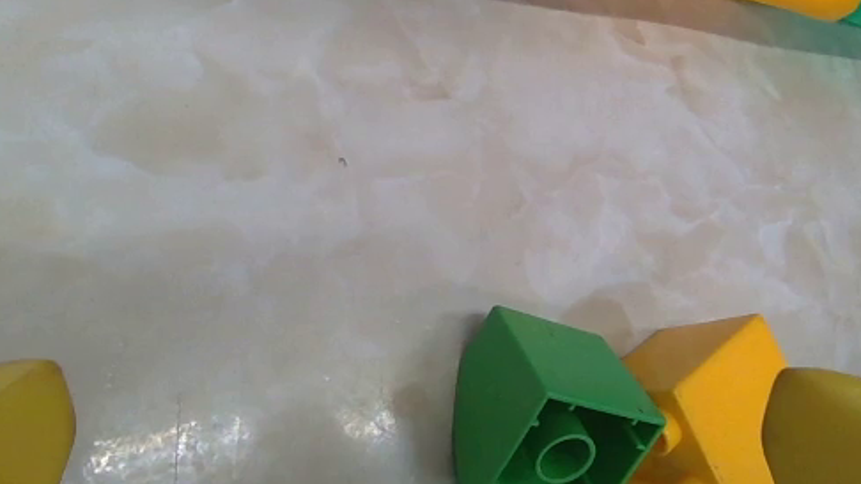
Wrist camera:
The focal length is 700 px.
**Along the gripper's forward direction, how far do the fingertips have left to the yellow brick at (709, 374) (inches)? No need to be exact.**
2 inches from the fingertips.

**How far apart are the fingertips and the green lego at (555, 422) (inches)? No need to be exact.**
2 inches in a straight line.

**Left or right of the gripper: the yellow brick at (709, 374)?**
Right, judging by the image.

